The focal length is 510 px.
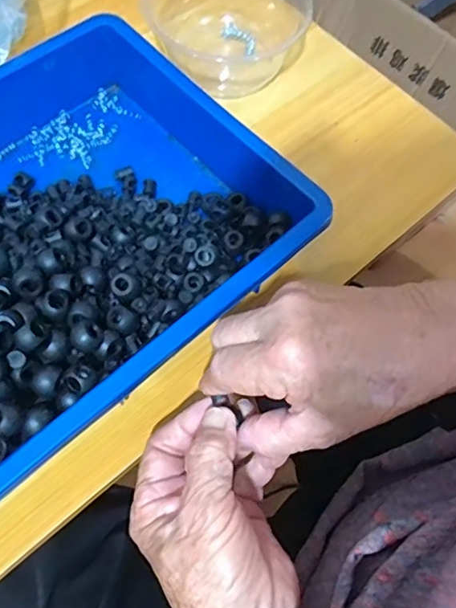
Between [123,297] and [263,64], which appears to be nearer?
[123,297]

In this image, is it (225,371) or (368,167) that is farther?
(368,167)

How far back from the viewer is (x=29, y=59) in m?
0.407

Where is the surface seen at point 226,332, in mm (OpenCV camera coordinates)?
(-1, 15, 277)

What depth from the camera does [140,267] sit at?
0.333m

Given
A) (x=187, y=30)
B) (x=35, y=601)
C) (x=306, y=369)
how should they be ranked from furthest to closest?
1. (x=187, y=30)
2. (x=35, y=601)
3. (x=306, y=369)

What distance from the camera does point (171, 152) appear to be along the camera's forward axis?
418 millimetres

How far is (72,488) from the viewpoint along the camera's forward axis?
31.3 cm

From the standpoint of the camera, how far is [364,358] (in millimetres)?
245

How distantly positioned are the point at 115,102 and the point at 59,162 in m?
0.074

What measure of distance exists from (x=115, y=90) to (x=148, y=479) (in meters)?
0.319

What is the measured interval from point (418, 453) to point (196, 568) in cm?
20.8

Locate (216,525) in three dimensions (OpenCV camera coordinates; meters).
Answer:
(-0.006, 0.108, 0.248)

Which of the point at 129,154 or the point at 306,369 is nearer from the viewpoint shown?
the point at 306,369

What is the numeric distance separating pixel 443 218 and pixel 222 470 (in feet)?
2.984

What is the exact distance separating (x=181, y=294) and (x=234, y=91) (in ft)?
0.740

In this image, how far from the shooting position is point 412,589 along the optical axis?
270 mm

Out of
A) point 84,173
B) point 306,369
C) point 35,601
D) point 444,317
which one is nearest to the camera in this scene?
point 306,369

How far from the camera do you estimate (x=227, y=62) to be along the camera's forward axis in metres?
0.469

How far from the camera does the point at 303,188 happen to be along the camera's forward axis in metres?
0.339

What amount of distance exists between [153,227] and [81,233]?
0.173ft

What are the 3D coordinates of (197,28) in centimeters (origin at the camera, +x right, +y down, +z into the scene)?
(-2.8, -25.1, 46.6)

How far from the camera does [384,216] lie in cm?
41.4
